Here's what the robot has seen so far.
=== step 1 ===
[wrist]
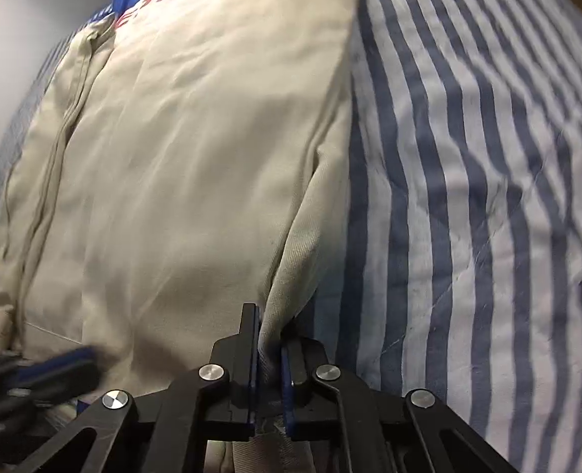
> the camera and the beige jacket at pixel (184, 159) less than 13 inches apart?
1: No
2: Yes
2
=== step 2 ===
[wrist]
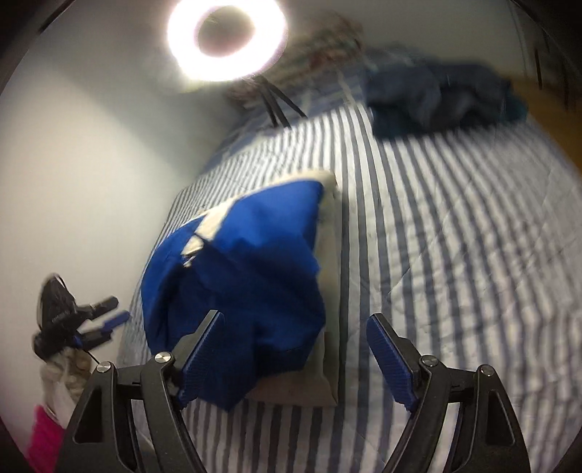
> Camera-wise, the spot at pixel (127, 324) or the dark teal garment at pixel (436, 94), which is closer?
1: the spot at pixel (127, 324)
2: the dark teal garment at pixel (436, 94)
2
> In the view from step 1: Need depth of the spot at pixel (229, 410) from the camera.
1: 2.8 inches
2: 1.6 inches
1
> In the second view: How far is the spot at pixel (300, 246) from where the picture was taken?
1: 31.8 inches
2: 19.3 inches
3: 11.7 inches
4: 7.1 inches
4
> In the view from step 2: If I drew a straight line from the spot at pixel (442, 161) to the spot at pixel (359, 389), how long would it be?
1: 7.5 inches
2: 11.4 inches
2
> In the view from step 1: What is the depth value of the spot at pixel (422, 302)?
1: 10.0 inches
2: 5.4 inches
2
